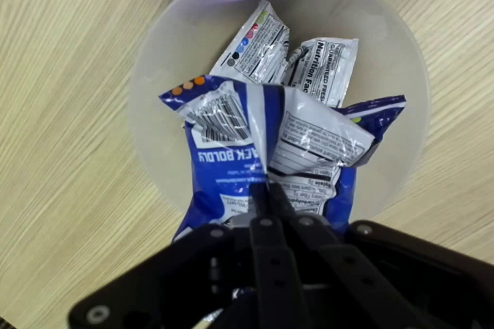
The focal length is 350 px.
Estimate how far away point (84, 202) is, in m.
0.435
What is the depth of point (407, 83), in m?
0.224
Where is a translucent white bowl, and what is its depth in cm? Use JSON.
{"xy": [195, 28], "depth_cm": 27.3}
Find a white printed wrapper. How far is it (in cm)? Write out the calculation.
Pixel: (251, 62)
Opposite edges: (236, 35), (285, 71)
Apparent size = √((285 - 236)² + (71 - 35)²) = 61 px
True size ≈ 4.8 cm
Depth = focal length · true size / apparent size = 350 · 4.8 / 61 = 27.5 cm
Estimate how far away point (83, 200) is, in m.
0.435
